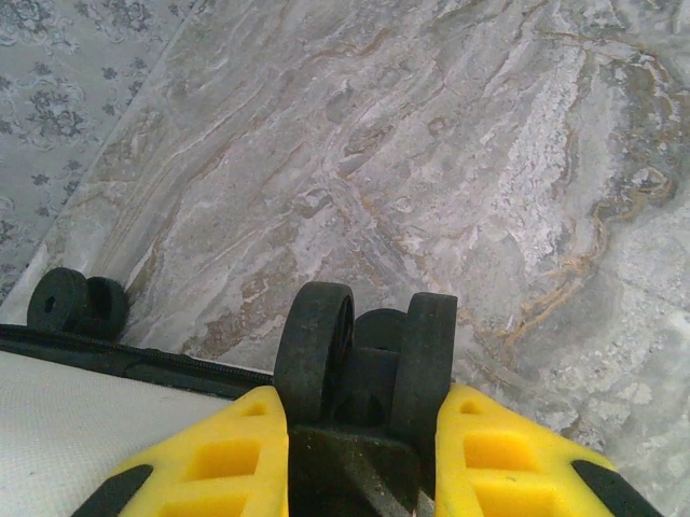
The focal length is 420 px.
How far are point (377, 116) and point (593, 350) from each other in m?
0.213

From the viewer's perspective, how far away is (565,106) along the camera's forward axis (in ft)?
0.914

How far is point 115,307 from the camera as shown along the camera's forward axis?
1.076ft

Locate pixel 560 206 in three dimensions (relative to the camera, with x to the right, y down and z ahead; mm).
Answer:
(133, -34, 266)

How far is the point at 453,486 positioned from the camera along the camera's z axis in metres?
0.057

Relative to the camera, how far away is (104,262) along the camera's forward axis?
0.359 metres

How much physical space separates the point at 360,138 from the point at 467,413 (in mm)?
262

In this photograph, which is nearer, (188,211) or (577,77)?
(577,77)

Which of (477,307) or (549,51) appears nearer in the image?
(477,307)

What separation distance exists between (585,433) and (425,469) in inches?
8.43

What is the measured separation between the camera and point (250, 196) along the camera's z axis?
1.088 ft

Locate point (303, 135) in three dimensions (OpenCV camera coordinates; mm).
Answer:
(-37, -97, 330)

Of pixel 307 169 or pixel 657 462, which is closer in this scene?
pixel 657 462

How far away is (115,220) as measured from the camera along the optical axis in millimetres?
365

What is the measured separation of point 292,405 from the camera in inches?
3.41

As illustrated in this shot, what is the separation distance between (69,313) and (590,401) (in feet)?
1.130

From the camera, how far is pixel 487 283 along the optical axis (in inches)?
10.58
